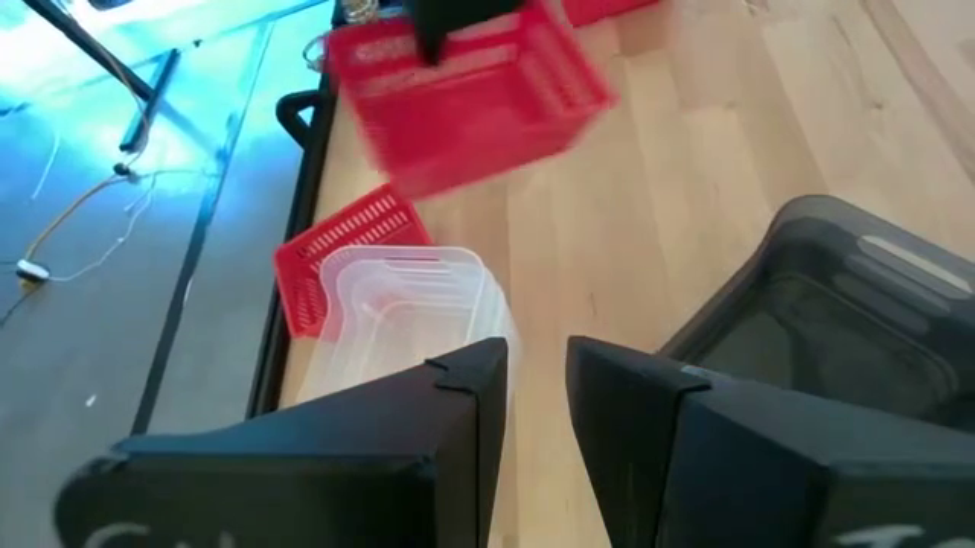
The three-part move needed to put the fingertips on the red basket at (495, 92) is 8 millimetres to the left, 61 millimetres up and 277 millimetres forward.
